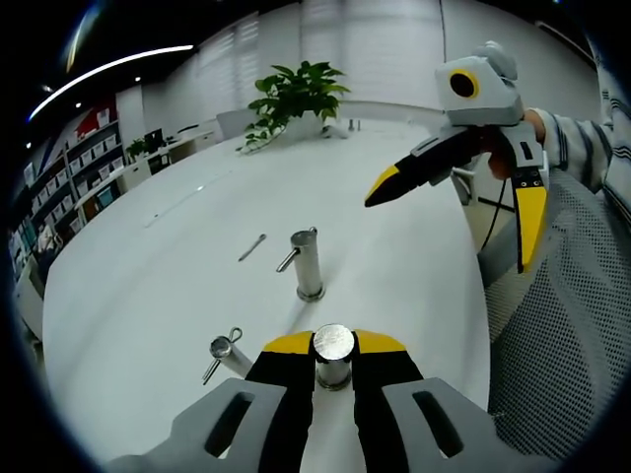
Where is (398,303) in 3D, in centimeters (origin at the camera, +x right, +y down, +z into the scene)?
(6.4, 5.7, 18.1)

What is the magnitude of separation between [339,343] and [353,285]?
0.358 feet

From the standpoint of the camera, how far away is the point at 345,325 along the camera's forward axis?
0.546ft

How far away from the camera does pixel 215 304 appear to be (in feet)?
0.598

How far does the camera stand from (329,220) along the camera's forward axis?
11.60 inches

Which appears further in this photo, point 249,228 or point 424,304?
point 249,228

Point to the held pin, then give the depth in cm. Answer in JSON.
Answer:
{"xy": [334, 353], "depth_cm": 9.0}

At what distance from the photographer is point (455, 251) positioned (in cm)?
23.2

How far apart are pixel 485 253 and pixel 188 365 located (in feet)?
1.144

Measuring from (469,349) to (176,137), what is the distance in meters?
4.194

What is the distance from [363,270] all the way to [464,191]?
122.4 cm

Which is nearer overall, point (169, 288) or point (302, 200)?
point (169, 288)

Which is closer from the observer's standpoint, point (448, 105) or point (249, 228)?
point (448, 105)

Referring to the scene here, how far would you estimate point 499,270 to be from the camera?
0.197 metres

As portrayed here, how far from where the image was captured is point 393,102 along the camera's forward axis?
6.136ft

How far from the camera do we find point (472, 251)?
23.1 centimetres

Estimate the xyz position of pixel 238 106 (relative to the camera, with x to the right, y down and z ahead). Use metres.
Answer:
(-1.462, -2.151, 2.600)

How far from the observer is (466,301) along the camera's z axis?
173mm
